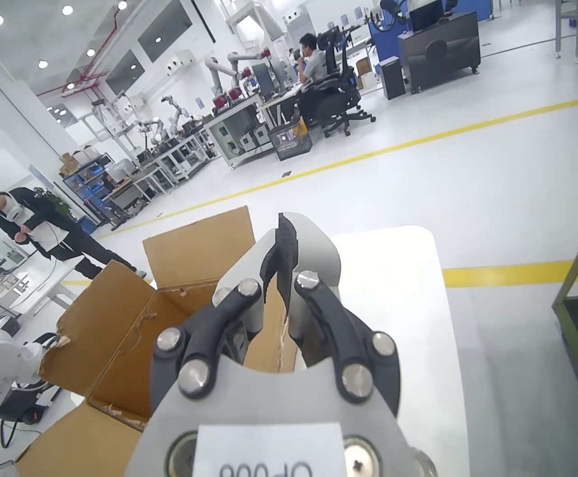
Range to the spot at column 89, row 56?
494.7 centimetres
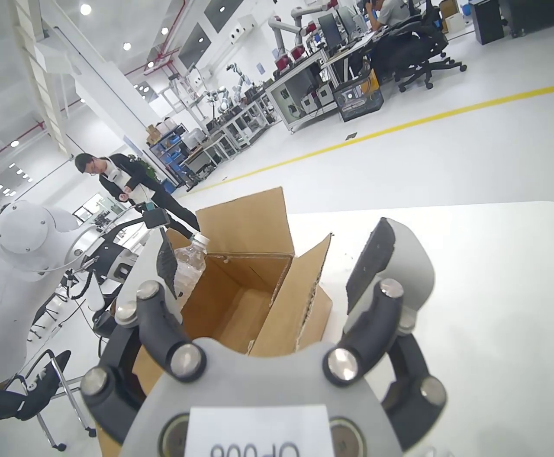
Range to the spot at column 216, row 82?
578.9 centimetres
